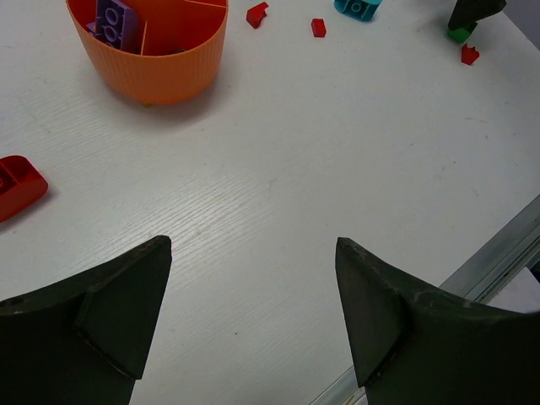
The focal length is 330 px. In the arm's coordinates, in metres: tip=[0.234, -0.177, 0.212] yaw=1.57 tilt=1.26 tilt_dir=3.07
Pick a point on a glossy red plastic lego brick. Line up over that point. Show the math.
Glossy red plastic lego brick: pixel (23, 186)
Spot straight below the gripper: (215, 291)
Offset right in the picture ≈ -0.179 m
Offset up in the picture ≈ 0.082 m
Picture right, in the arm's axes = (cos(yaw), sin(yaw)) = (cos(1.57), sin(1.57)) = (0.001, 1.000)
Picture up, in the arm's axes = (-sin(yaw), cos(yaw)) = (-1.000, 0.001)
Move = offset right · picture right + offset up · picture up = -0.179 · (0.001, 1.000) + 0.082 · (-1.000, 0.001) = (-0.082, -0.179) m
Target = tip + move = (0.234, -0.177) + (-0.082, -0.179) = (0.152, -0.356) m
Length of the move = √((-0.082)² + (-0.179)²) = 0.197 m
Lined up to begin with (within 0.02 m)? 0.197 ≥ 0.02, so no
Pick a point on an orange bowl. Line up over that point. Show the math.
Orange bowl: pixel (156, 75)
Spot straight below the gripper: (215, 291)
Offset right in the picture ≈ -0.073 m
Offset up in the picture ≈ 0.188 m
Picture right, in the arm's axes = (cos(yaw), sin(yaw)) = (cos(1.57), sin(1.57)) = (0.001, 1.000)
Picture up, in the arm's axes = (-sin(yaw), cos(yaw)) = (-1.000, 0.001)
Move = offset right · picture right + offset up · picture up = -0.073 · (0.001, 1.000) + 0.188 · (-1.000, 0.001) = (-0.188, -0.073) m
Target = tip + move = (0.234, -0.177) + (-0.188, -0.073) = (0.046, -0.250) m
Length of the move = √((-0.188)² + (-0.073)²) = 0.202 m
Lined up to begin with (within 0.02 m)? 0.202 ≥ 0.02, so no
